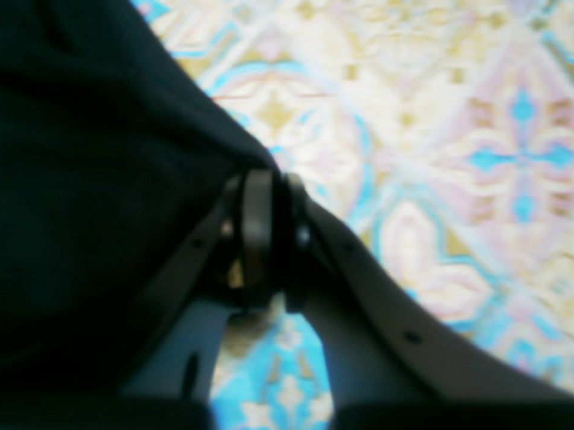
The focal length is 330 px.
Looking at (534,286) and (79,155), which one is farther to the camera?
(534,286)

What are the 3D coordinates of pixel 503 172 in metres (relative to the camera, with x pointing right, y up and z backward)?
(0.107, 0.021, -0.168)

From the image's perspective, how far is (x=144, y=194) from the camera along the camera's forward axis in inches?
4.99

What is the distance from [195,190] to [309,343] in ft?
0.288

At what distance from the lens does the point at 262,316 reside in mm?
149

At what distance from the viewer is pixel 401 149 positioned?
158 mm

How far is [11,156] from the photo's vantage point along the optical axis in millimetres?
116

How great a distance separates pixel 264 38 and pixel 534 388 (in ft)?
0.482

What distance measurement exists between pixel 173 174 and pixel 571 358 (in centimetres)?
22.6

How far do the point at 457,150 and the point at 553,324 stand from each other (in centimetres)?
10.8

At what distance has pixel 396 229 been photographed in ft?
0.522

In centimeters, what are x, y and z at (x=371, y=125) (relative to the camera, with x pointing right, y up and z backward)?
(3.9, 4.2, -15.4)

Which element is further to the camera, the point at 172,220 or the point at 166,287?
the point at 172,220

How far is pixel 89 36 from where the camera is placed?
0.118 m

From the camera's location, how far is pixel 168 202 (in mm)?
129

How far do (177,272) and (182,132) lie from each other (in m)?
0.072

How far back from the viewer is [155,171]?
0.127 meters

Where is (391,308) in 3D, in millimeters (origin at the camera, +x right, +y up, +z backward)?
(20, -18, -65)

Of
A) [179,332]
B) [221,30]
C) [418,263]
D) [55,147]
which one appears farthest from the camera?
[418,263]

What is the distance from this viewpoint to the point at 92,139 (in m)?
0.122

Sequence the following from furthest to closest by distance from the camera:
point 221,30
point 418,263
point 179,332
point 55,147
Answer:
1. point 418,263
2. point 221,30
3. point 55,147
4. point 179,332

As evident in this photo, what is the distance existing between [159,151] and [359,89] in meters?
0.093

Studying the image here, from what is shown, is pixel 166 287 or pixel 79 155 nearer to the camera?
pixel 166 287
